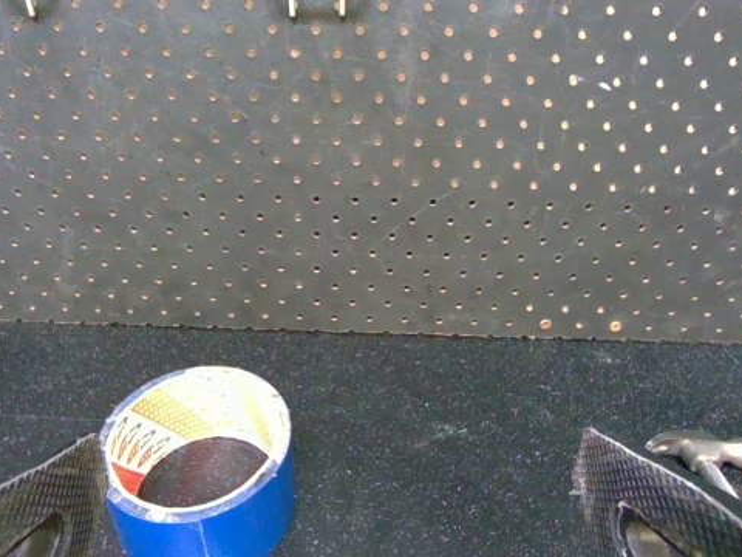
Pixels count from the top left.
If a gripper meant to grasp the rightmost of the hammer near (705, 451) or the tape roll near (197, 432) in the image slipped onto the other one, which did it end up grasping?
The tape roll.
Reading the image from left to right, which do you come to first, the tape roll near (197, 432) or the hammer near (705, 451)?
The tape roll.
